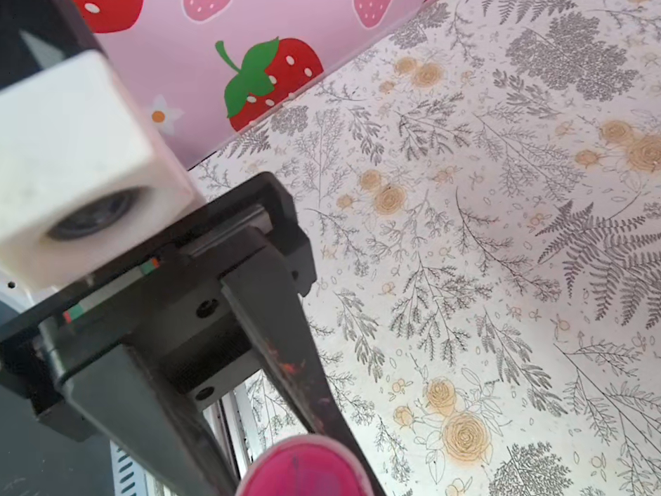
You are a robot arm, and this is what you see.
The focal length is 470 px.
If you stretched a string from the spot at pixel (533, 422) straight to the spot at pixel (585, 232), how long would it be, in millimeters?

179

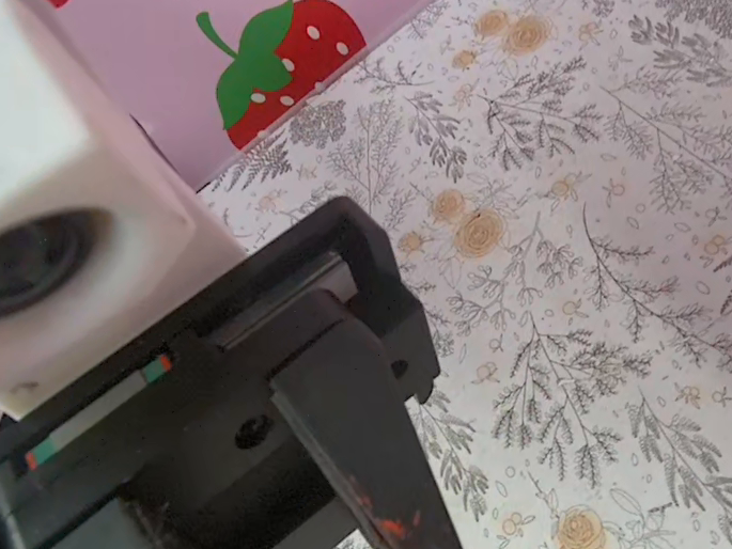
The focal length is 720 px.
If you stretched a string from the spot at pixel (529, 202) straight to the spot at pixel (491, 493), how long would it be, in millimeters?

208

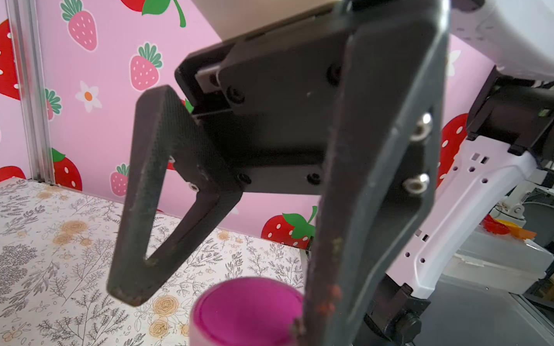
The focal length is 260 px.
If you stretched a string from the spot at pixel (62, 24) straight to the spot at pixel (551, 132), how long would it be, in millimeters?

791

